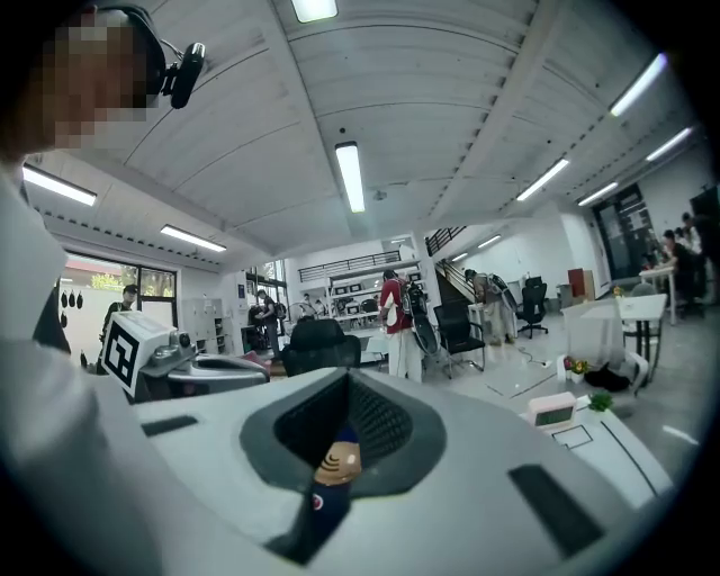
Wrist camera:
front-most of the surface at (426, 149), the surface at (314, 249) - the surface at (426, 149)
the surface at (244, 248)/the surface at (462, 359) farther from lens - the surface at (244, 248)
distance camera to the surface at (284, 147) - 4.6 feet
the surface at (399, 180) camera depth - 7.4 feet
